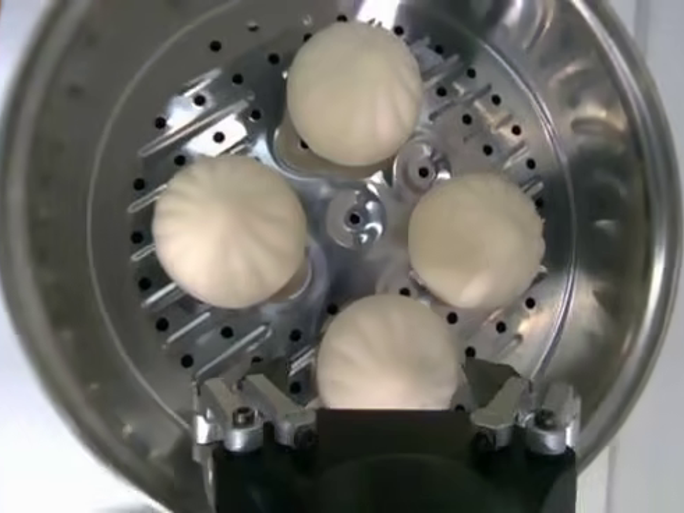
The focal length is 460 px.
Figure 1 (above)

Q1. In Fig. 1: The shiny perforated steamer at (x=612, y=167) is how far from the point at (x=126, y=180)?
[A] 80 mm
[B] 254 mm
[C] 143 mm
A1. [B] 254 mm

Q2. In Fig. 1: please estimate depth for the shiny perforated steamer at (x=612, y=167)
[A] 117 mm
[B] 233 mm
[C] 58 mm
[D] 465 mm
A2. [B] 233 mm

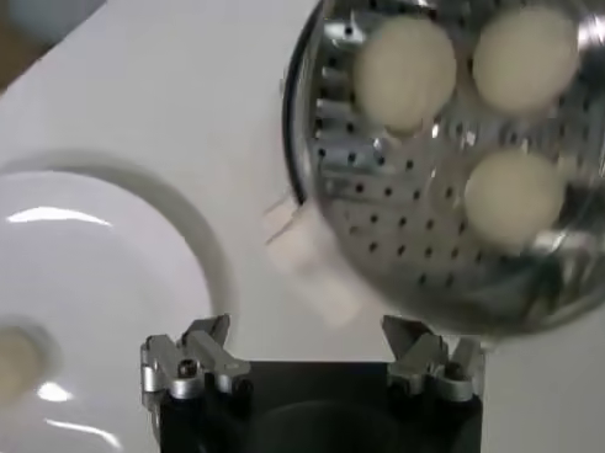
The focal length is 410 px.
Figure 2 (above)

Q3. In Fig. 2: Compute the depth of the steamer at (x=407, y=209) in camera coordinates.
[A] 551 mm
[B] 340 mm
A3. [B] 340 mm

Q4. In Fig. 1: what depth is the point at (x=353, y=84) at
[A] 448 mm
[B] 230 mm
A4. [B] 230 mm

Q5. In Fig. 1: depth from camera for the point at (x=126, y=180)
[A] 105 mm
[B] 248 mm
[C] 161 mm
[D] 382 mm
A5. [B] 248 mm

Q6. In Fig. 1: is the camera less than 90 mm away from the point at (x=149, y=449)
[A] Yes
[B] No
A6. [B] No

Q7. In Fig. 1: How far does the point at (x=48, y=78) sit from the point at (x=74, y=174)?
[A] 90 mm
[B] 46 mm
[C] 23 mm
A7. [B] 46 mm

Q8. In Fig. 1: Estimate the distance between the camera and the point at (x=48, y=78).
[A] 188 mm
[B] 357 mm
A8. [A] 188 mm

